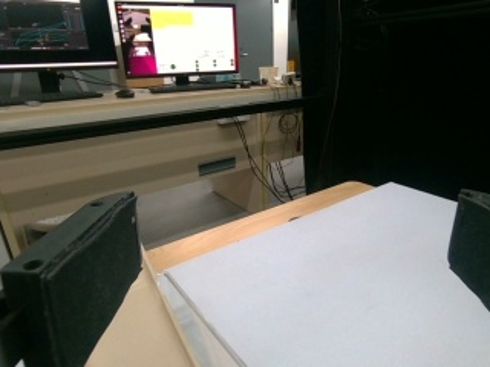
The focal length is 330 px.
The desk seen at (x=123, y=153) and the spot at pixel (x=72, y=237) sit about 143 cm from each other.
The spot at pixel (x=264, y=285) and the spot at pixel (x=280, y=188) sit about 167 cm from each other.
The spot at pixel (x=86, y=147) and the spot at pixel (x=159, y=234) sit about 68 cm from each other.
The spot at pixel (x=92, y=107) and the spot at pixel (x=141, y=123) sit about 32 cm from each other.
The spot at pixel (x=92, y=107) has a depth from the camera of 129 cm.
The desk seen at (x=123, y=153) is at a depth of 141 cm.
